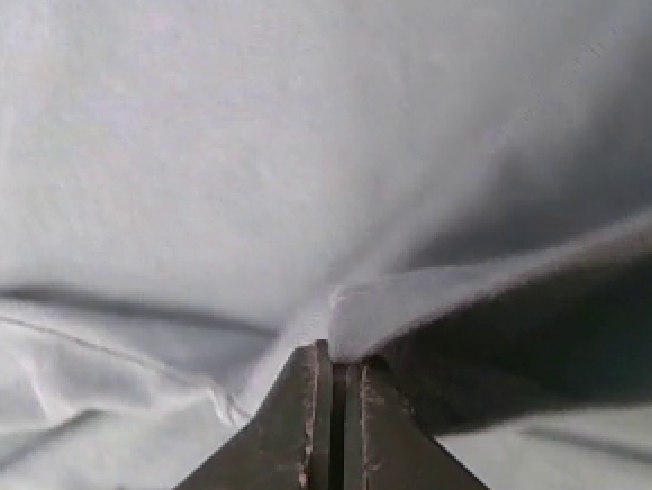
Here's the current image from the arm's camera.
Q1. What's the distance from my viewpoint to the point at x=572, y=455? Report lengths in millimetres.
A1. That's 176 millimetres.

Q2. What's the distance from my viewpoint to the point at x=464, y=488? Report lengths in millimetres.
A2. That's 85 millimetres.

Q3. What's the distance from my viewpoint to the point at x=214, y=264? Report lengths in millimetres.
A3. That's 234 millimetres.

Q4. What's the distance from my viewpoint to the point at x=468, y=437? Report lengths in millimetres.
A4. That's 188 millimetres.

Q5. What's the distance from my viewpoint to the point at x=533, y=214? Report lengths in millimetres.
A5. That's 172 millimetres.

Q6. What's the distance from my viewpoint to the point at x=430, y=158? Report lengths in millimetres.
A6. That's 183 millimetres.

